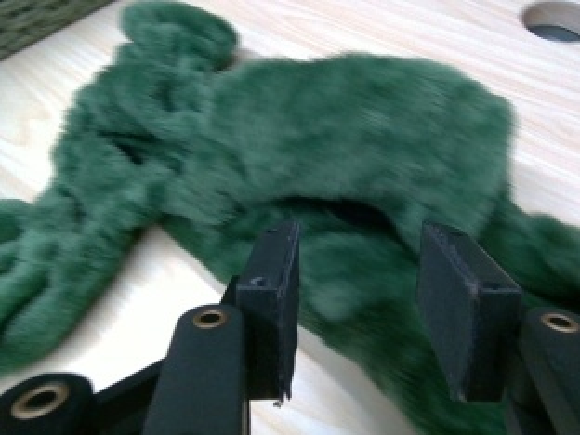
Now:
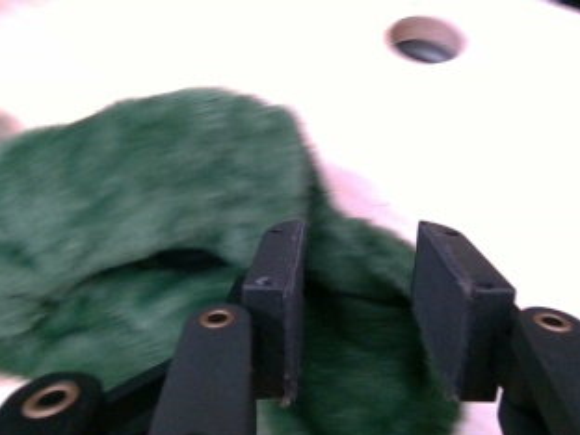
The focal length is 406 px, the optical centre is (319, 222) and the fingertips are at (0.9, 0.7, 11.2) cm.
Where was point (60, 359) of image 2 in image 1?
[232, 260]
